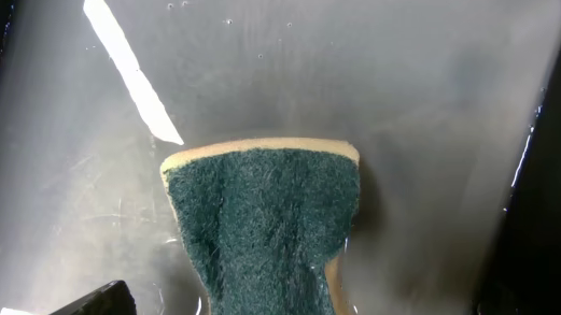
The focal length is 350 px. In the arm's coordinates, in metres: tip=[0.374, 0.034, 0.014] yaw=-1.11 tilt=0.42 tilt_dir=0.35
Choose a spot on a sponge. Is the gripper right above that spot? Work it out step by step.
Sponge: at (266, 252)
Going straight down, the gripper lands at: (305, 299)
Error right in the picture ≈ -0.011 m
Error up in the picture ≈ 0.014 m
Picture right, in the arm's axes = (cos(yaw), sin(yaw)) = (cos(-1.11), sin(-1.11)) = (0.445, -0.896)
Picture up, in the arm's axes = (-sin(yaw), cos(yaw)) = (0.896, 0.445)
Move = error right * picture right + error up * picture up = -0.011 * (0.445, -0.896) + 0.014 * (0.896, 0.445) = (0.008, 0.016) m
Goal = tip + move = (0.374, 0.034) + (0.008, 0.016) = (0.382, 0.050) m
Distance to move = sqrt(0.008^2 + 0.016^2) = 0.018 m
Lined up (within 0.02 m)? 0.018 < 0.02, so yes
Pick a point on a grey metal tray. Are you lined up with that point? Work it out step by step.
Grey metal tray: at (394, 111)
Going straight down, the gripper lands at: (305, 299)
Error right in the picture ≈ 0.029 m
Error up in the picture ≈ 0.055 m
Picture right, in the arm's axes = (cos(yaw), sin(yaw)) = (cos(-1.11), sin(-1.11)) = (0.445, -0.896)
Picture up, in the arm's axes = (-sin(yaw), cos(yaw)) = (0.896, 0.445)
Move = error right * picture right + error up * picture up = 0.029 * (0.445, -0.896) + 0.055 * (0.896, 0.445) = (0.062, -0.002) m
Goal = tip + move = (0.374, 0.034) + (0.062, -0.002) = (0.436, 0.032) m
Distance to move = sqrt(0.062^2 + (-0.002)^2) = 0.062 m
Lined up (within 0.02 m)? 0.062 >= 0.02, so no
